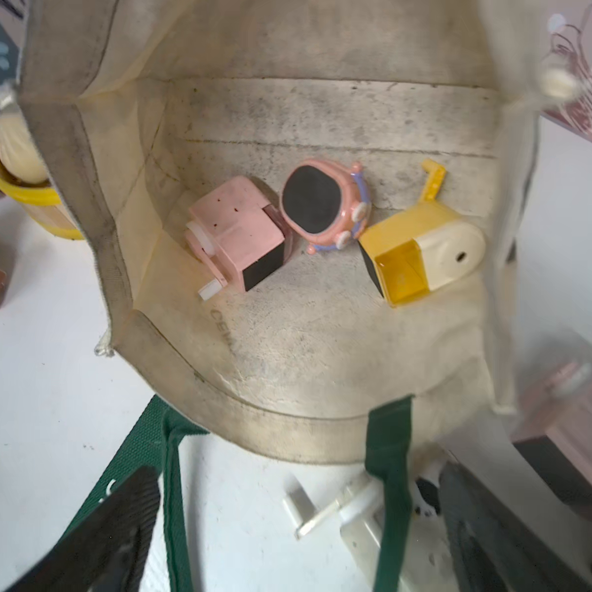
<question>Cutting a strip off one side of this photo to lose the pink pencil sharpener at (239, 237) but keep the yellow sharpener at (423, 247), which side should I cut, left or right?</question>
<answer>left</answer>
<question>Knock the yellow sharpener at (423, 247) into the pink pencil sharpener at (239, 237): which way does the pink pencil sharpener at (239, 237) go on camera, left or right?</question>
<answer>left</answer>
